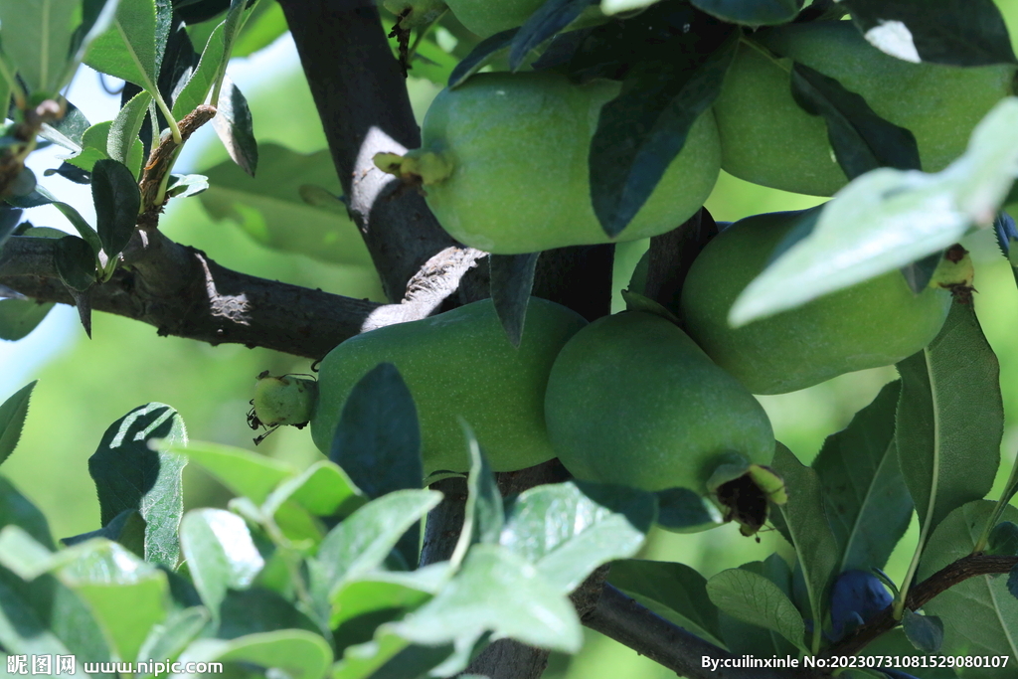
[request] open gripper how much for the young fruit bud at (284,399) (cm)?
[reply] 1.8 cm
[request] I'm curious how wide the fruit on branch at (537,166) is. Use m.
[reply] 0.056 m
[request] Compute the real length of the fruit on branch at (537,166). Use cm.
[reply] 10.3 cm
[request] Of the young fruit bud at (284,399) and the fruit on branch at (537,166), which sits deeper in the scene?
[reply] The young fruit bud
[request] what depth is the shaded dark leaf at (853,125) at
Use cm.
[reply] 40.7 cm
